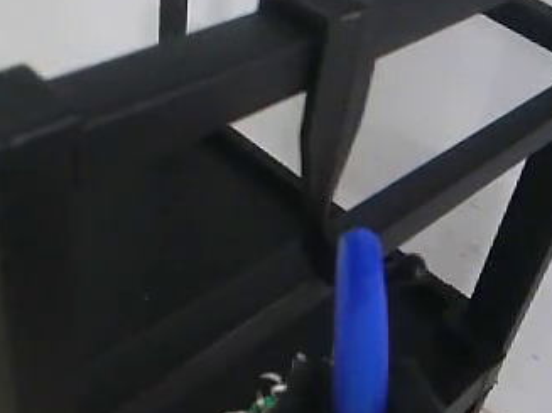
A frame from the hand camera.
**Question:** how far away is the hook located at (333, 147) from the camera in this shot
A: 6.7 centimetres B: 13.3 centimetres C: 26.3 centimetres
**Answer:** B

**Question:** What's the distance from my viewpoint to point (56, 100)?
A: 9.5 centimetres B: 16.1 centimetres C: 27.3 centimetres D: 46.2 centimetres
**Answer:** A

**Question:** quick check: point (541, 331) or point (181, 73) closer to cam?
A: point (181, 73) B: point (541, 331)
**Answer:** A

